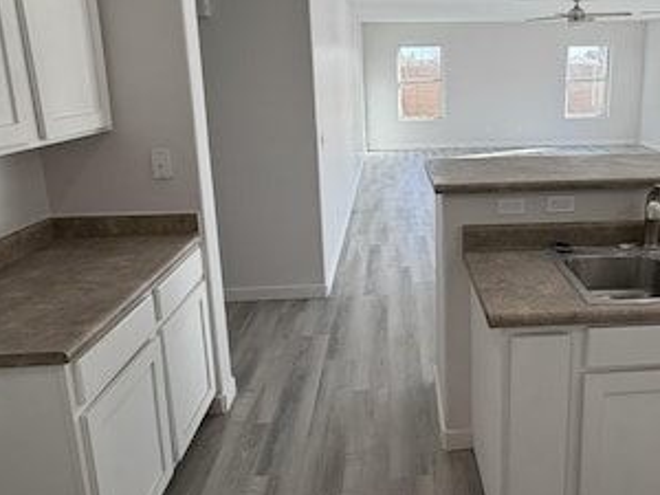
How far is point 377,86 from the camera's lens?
9.72 m

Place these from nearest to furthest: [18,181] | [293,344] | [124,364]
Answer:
[124,364] < [18,181] < [293,344]

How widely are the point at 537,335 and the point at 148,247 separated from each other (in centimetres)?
159

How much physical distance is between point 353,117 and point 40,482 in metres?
6.19

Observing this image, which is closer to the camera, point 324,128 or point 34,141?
point 34,141

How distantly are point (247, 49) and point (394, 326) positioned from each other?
6.48ft

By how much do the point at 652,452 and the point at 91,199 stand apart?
7.80ft

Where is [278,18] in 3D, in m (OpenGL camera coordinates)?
(-0.30, 1.44, -3.53)

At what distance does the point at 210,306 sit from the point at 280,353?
0.77 m

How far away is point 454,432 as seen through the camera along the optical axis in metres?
2.46

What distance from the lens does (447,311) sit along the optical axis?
228cm

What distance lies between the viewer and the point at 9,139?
195 cm

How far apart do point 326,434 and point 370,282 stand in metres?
1.79

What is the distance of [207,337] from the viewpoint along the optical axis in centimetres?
278

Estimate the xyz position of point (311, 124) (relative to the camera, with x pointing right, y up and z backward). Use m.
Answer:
(-0.10, 0.81, -3.71)

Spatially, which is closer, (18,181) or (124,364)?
(124,364)

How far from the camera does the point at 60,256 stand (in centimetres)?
245

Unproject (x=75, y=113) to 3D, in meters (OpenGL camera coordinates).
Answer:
(-0.90, 0.51, -2.25)

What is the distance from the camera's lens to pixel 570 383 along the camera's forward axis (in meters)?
1.68

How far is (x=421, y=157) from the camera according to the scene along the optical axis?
932cm

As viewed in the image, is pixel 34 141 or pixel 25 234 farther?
pixel 25 234

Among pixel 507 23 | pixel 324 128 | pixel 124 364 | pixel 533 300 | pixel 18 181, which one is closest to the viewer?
pixel 533 300

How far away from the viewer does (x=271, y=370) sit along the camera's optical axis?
3277mm
